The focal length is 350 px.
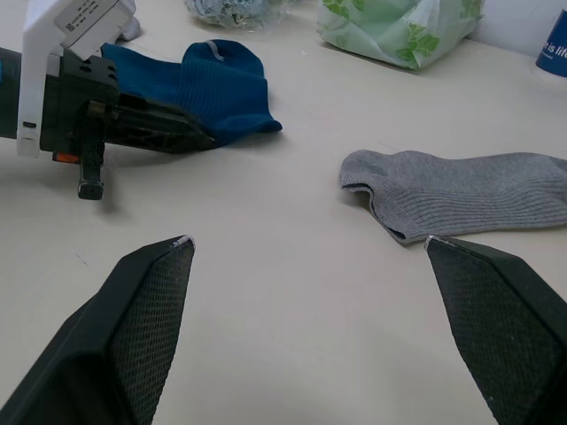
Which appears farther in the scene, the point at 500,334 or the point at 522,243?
the point at 522,243

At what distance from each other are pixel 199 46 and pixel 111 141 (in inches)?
7.11

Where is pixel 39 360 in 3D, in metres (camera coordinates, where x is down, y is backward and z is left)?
(0.024, -0.056, 0.040)

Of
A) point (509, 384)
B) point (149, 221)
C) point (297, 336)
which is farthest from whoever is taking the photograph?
point (149, 221)

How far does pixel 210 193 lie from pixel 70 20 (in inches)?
4.53

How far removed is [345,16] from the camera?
0.420 metres

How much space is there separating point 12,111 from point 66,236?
7.3cm

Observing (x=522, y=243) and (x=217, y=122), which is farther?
(x=217, y=122)

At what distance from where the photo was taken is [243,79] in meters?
0.311

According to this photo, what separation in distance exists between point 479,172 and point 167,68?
0.289 m

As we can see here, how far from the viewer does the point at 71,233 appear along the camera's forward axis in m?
0.191

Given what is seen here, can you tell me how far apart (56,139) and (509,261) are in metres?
0.227

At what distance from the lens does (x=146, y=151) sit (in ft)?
0.825

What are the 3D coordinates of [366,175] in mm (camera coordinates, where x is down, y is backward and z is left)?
(-25, -238, -57)

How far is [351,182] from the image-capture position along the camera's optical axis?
0.226 meters

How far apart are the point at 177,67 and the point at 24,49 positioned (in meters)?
0.176

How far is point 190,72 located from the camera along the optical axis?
31.0 cm

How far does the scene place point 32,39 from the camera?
0.160 m

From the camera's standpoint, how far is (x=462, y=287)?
0.083 m

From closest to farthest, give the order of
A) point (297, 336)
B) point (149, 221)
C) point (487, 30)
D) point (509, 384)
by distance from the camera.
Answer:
1. point (509, 384)
2. point (297, 336)
3. point (149, 221)
4. point (487, 30)

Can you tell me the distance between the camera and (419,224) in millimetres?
217

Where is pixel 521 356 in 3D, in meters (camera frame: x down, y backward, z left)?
(0.027, -0.064, -0.045)

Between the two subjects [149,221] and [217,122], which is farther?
[217,122]
